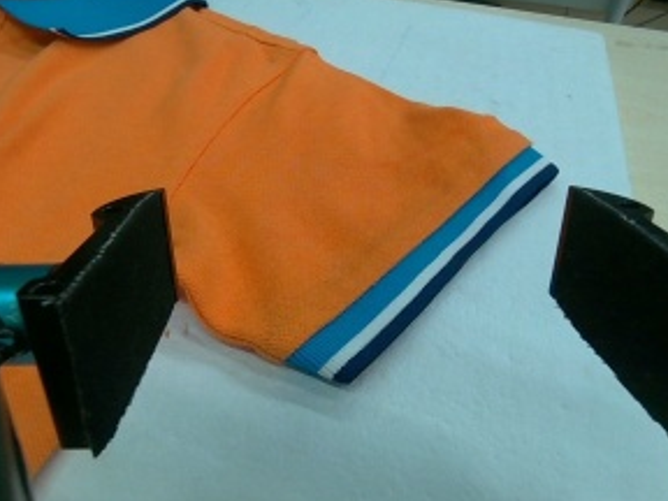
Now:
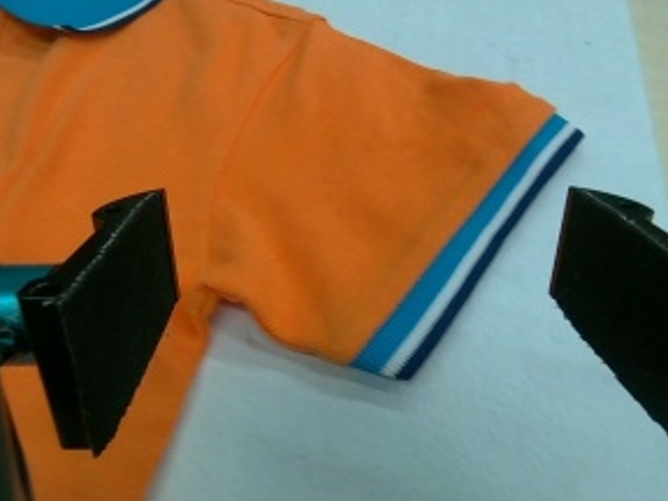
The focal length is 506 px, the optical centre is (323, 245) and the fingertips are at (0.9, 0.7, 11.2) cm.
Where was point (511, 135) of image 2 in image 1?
[484, 161]
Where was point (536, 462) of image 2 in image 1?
[482, 485]
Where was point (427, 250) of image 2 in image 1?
[386, 258]
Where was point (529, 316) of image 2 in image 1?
[488, 334]
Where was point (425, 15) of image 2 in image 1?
[415, 59]
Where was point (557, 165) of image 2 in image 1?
[530, 197]
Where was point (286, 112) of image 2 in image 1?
[263, 125]
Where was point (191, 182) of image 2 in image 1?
[155, 177]
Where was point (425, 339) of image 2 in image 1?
[371, 342]
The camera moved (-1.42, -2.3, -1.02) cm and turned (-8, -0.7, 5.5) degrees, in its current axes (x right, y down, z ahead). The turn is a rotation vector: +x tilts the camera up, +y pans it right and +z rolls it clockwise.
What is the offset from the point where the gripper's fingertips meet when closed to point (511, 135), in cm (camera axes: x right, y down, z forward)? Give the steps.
Same point in image 1: (484, 161)
Lens distortion: small
With the camera's turn undone = (484, 161) rotated by (8, 0.7, -5.5) degrees = (484, 70)
Shift in y = 70 - 135 = -65 px
Pixels from centre = 70 - 245 = -175 px
Depth = (focal length · move down - pixels from centre · move ahead) / shift = (506 · (-2.3) - (-175) · (-1.02)) / (-65) = (-1163.8 - 178.5) / (-65) = -1342.3 / (-65) = 20.7 cm
Right of the camera = (x - centre x) · depth / focal length = (511 - 323) · 20.7 / 506 = 7.7 cm
Down from the camera = (y - centre y) · depth / focal length = (135 - 245) · 20.7 / 506 = -4.5 cm
Offset = (right, down, depth) - fingertips = (7.7, -4.5, 20.7) - (0.9, 0.7, 11.2) = (6.8, -5.2, 9.5) cm
If I closed now, would that point be between the fingertips? no
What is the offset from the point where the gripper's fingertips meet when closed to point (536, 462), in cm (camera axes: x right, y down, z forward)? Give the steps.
Same point in image 1: (482, 485)
Lens distortion: small
With the camera's turn undone = (482, 485) rotated by (8, 0.7, -5.5) degrees = (498, 389)
Shift in y = 389 - 462 = -73 px
Pixels from centre = 389 - 245 = 144 px
Depth = (focal length · move down - pixels from centre · move ahead) / shift = (506 · (-2.3) - 144 · (-1.02)) / (-73) = (-1163.8 - (-146.88)) / (-73) = -1016.92 / (-73) = 13.9 cm
Right of the camera = (x - centre x) · depth / focal length = (536 - 323) · 13.9 / 506 = 5.9 cm
Down from the camera = (y - centre y) · depth / focal length = (462 - 245) · 13.9 / 506 = 6.0 cm
Offset = (right, down, depth) - fingertips = (5.9, 6.0, 13.9) - (0.9, 0.7, 11.2) = (5.0, 5.3, 2.7) cm
If I closed now, would that point be between the fingertips? no
